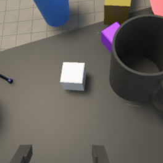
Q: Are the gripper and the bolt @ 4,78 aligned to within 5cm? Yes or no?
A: No
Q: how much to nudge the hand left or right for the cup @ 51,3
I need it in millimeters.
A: Estimate: 28mm to the left.
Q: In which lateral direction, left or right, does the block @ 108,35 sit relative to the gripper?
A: Right, I think.
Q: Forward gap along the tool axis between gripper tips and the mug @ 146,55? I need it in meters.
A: 0.184m ahead.
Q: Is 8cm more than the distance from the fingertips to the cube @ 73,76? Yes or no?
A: No
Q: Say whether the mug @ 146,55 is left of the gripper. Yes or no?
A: No
